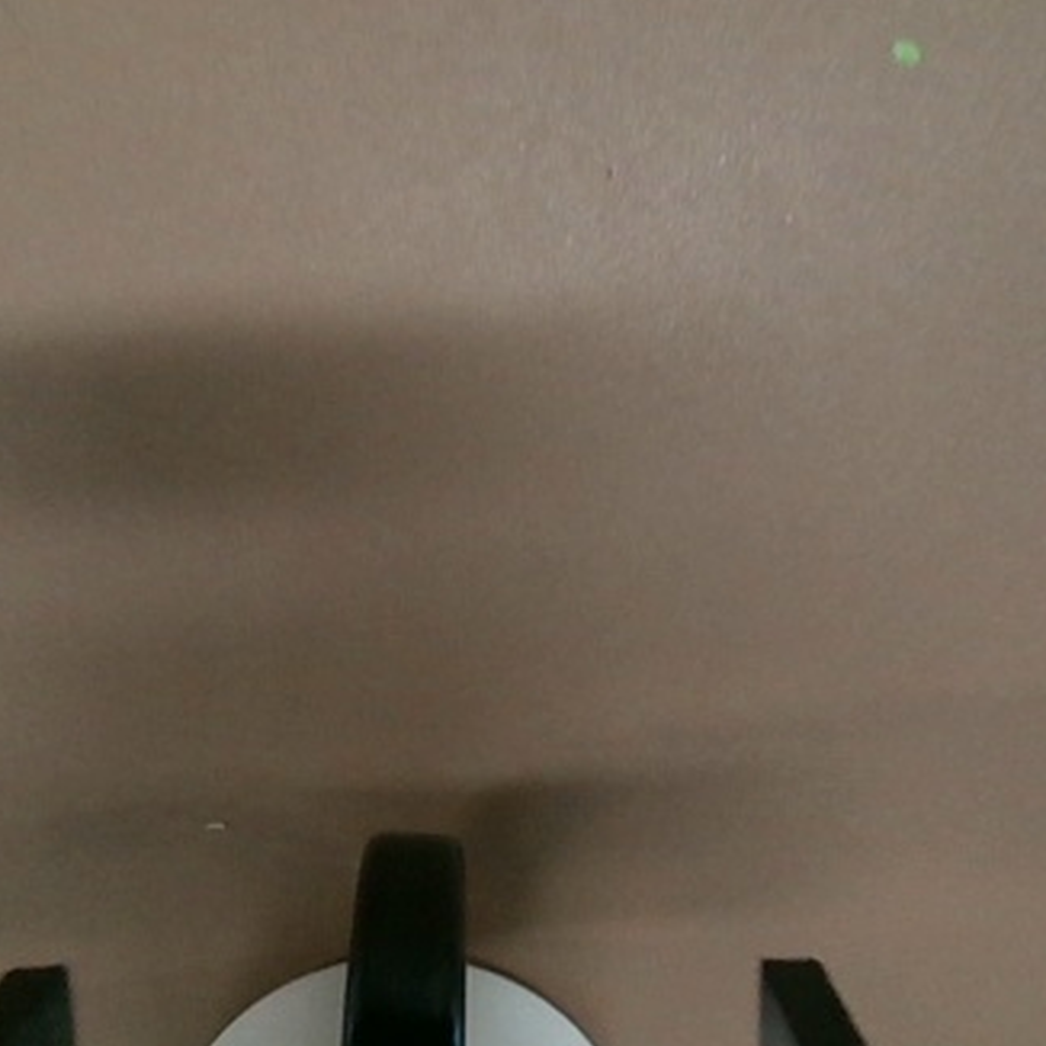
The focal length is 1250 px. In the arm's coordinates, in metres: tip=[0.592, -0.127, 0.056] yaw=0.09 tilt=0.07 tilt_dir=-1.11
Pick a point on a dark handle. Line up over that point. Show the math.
Dark handle: at (405, 1018)
Where the gripper would land: (418, 973)
Error right in the image ~ -0.001 m
Error up in the image ~ -0.004 m
Image right, in the arm's axes = (cos(yaw), sin(yaw)) = (cos(0.09), sin(0.09)) = (0.996, 0.090)
Image up, in the arm's axes = (-sin(yaw), cos(yaw)) = (-0.090, 0.996)
Move = error right * image right + error up * image up = -0.001 * (0.996, 0.090) + (-0.004) * (-0.090, 0.996) = (-0.001, -0.004) m
Target = tip + move = (0.592, -0.127) + (-0.001, -0.004) = (0.591, -0.131) m
Distance to move = sqrt((-0.001)**2 + (-0.004)**2) = 0.004 m
Already lined up (within 0.02 m)? 0.004 < 0.02, so yes
